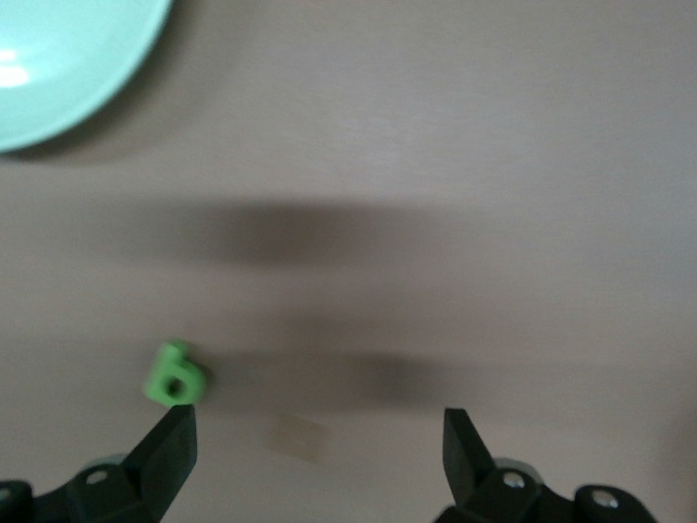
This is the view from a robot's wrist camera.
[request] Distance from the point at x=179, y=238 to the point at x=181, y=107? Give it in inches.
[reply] 2.5
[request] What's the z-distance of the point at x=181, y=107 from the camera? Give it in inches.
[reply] 7.8
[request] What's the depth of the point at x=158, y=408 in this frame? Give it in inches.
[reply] 8.9
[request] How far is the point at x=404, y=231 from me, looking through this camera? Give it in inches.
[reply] 8.2
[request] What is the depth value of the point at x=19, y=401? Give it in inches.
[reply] 8.8
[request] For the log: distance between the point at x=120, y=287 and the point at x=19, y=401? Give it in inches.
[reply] 3.5
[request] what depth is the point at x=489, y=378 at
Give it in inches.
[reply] 8.7
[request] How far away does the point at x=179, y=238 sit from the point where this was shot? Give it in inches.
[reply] 8.2
